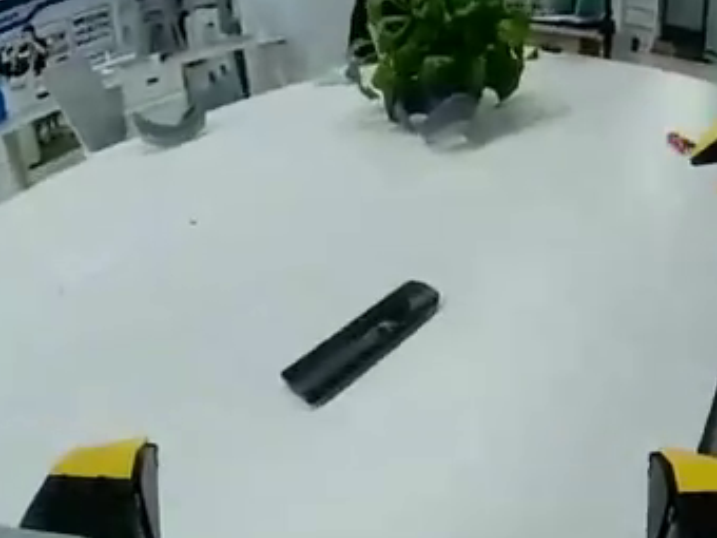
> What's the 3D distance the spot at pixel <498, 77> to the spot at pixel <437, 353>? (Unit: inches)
Approximately 22.9 in.
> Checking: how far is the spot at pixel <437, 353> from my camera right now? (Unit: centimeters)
Approximately 34.4 cm.
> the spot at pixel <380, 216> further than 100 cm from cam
No.
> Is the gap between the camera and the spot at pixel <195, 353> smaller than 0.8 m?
Yes.
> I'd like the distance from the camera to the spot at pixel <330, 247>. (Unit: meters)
Approximately 0.484 m.
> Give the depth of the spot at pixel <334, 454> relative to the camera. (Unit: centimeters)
Approximately 28.1 cm.
